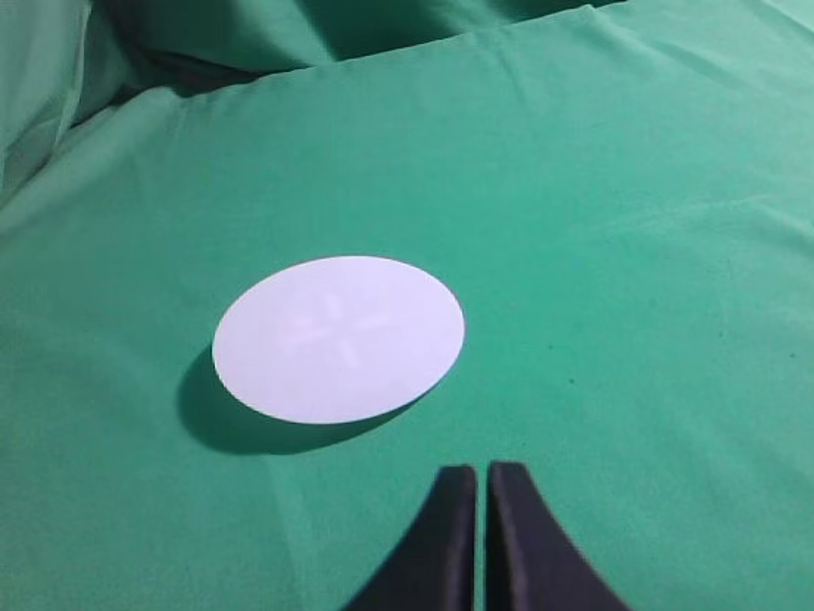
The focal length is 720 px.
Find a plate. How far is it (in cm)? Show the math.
Pixel: (340, 340)
Edges: (214, 340), (464, 340)
Apparent span = 464 - 214 = 250 px
True span: about 9.9 cm
Distance = focal length * true span / apparent span = 720 * 9.9 / 250 = 28.5 cm
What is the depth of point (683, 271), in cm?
29.6
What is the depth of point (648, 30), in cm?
46.4
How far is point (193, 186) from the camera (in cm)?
40.1
